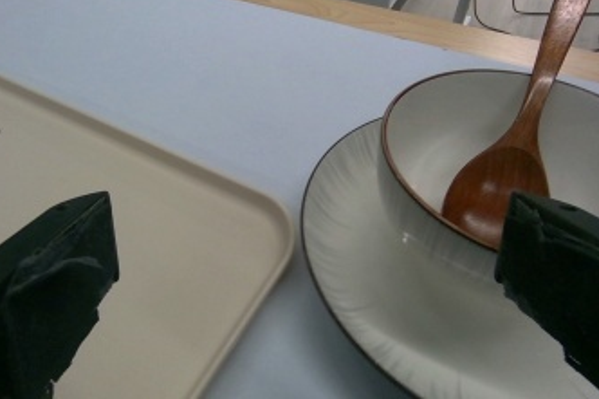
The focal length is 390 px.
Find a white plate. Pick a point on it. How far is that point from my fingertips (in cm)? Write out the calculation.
Where the fingertips would meet: pixel (302, 204), depth ≈ 11.2 cm
White plate: pixel (424, 313), depth ≈ 18.4 cm
Ahead = object depth − fingertip depth = 18.4 − 11.2 = 7.2 cm
Right of the fingertips ≈ 6.3 cm
Down from the fingertips ≈ 5.5 cm
Straight-line distance = √(ahead² + right² + down²) = √(7.2² + 6.3² + 5.5²) = 11.0 cm
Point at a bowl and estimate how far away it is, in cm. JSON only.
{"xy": [451, 114], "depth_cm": 20.9}
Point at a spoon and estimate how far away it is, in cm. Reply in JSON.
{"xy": [504, 170], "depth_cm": 18.0}
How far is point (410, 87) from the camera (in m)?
0.192
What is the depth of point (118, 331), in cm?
18.8
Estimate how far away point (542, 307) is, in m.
0.077
